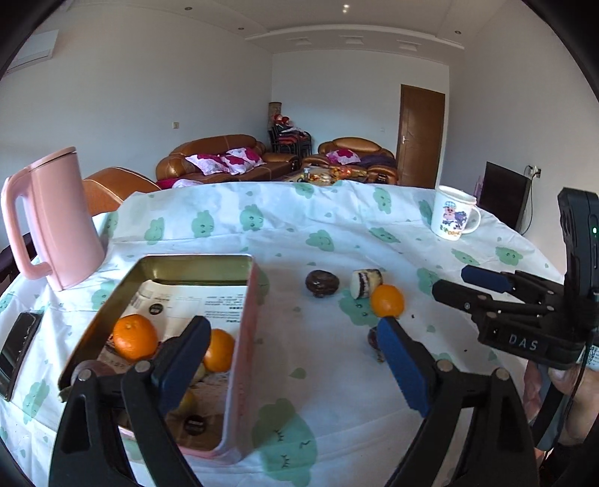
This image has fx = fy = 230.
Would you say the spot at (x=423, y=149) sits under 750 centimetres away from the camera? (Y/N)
Y

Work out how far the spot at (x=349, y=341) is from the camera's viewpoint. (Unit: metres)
approx. 0.20 metres

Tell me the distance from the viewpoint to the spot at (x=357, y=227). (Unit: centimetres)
approx. 42 centimetres

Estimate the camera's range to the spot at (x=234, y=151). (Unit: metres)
approx. 2.88 metres

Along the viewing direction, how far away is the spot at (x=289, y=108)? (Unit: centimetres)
approx. 403 centimetres

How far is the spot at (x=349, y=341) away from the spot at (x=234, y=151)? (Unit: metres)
approx. 3.20 metres

